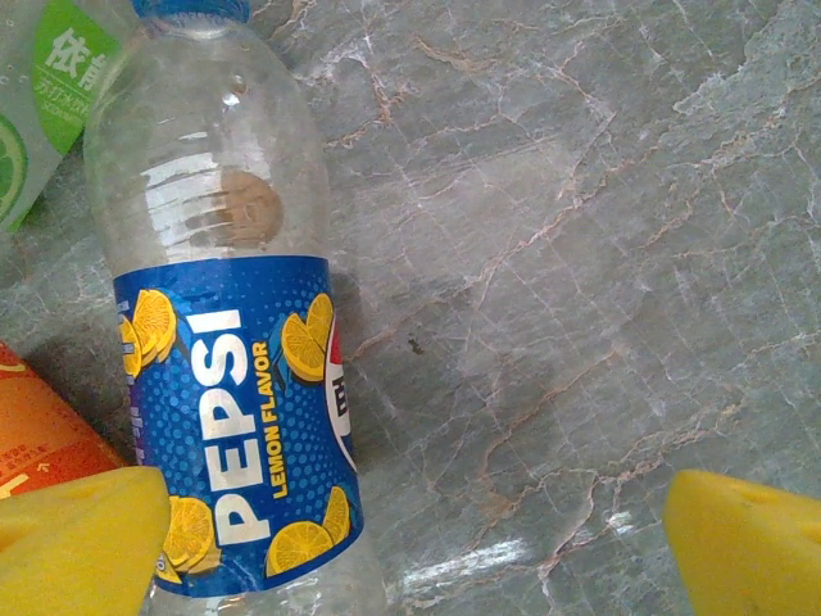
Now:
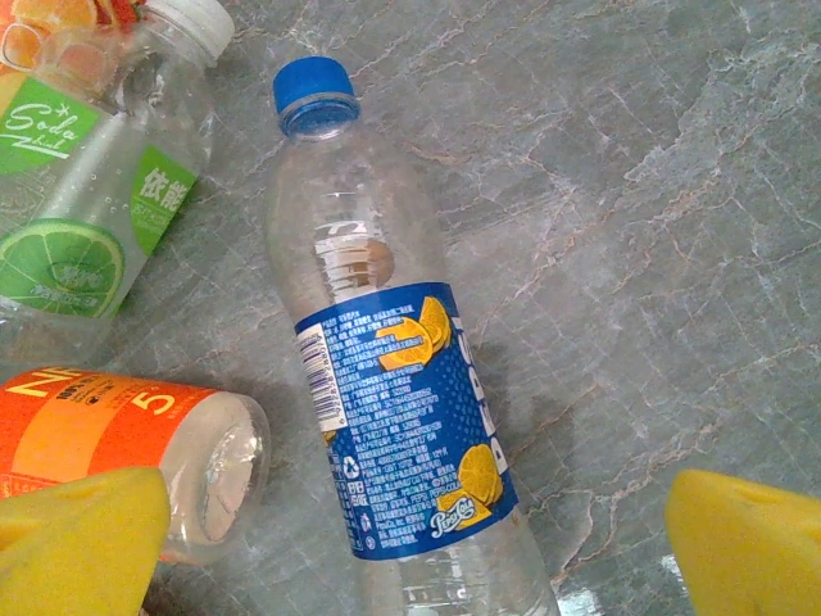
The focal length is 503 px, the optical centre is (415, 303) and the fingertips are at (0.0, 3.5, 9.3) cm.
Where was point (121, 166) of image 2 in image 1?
[15, 16]
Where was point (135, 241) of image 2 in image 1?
[41, 132]
